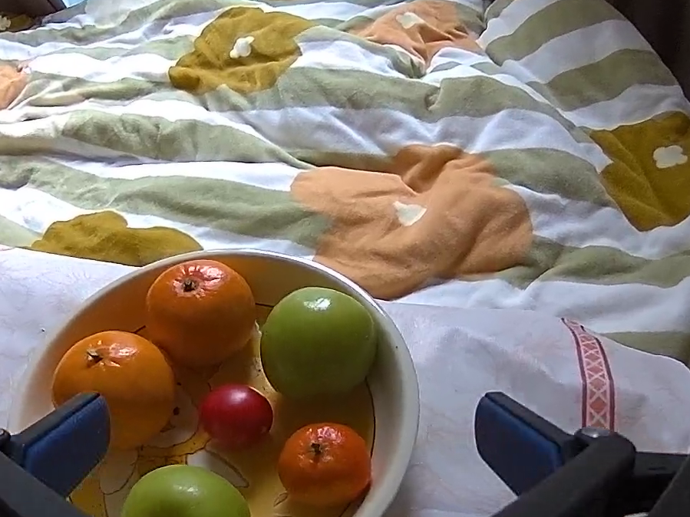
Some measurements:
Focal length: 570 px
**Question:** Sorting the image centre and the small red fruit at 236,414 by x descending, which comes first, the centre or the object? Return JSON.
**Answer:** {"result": "the centre"}

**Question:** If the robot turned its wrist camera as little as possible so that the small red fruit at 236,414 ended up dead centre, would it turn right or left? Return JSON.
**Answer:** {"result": "left"}

